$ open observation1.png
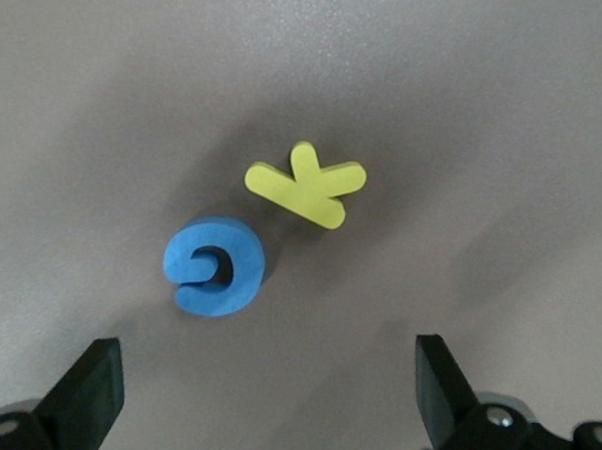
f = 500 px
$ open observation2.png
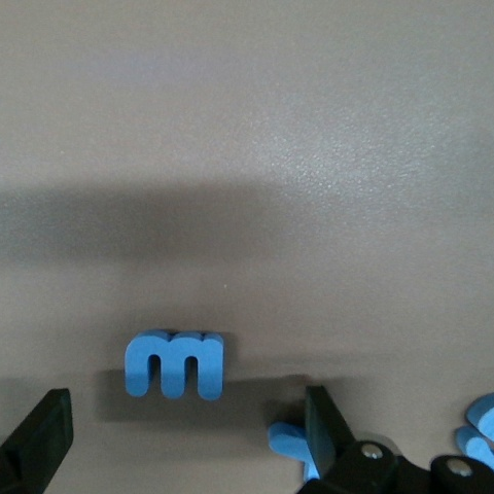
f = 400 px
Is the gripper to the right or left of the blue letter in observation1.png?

right

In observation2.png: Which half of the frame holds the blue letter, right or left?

left

